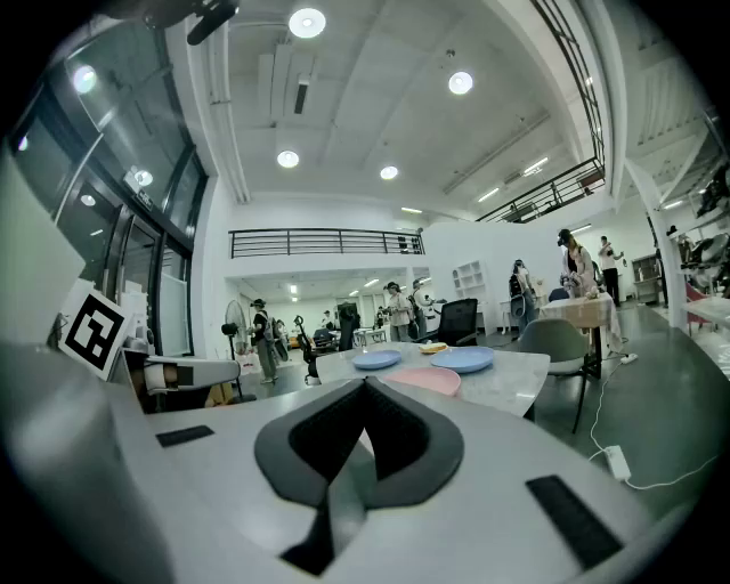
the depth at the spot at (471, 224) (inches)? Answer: 157.6 in
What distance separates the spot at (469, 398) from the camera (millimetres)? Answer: 349 mm
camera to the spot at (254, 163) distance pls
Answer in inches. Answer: 150.9 in
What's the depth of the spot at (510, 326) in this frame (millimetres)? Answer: 3252 mm
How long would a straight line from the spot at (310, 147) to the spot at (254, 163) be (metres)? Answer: 1.741 m
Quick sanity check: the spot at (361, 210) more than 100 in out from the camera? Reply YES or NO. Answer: YES
